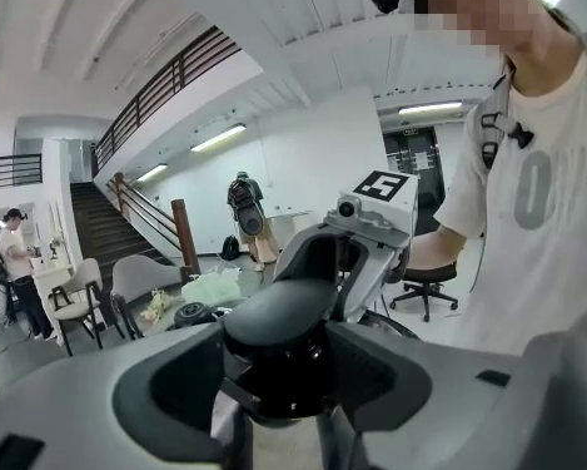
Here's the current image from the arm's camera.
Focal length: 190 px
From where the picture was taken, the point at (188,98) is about 198 centimetres away.
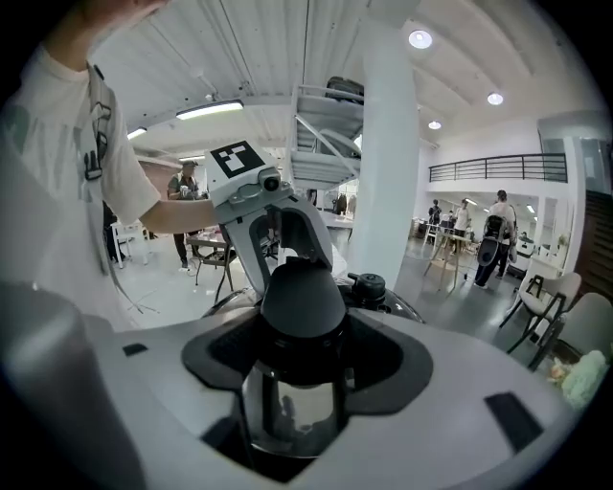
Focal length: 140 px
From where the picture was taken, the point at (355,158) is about 92 centimetres away.
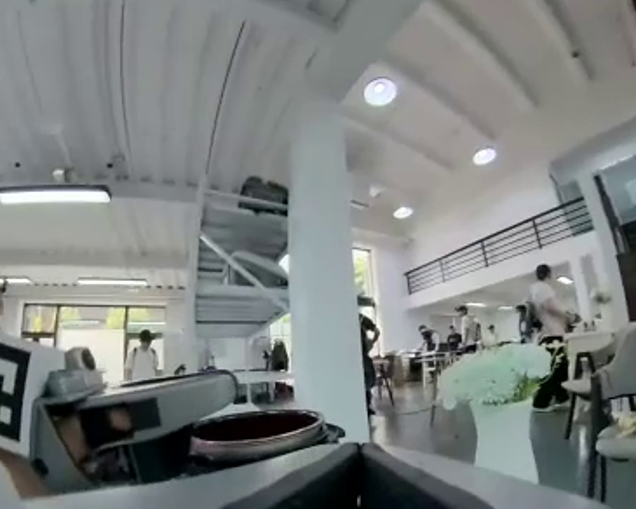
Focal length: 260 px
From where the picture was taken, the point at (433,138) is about 591 centimetres away.
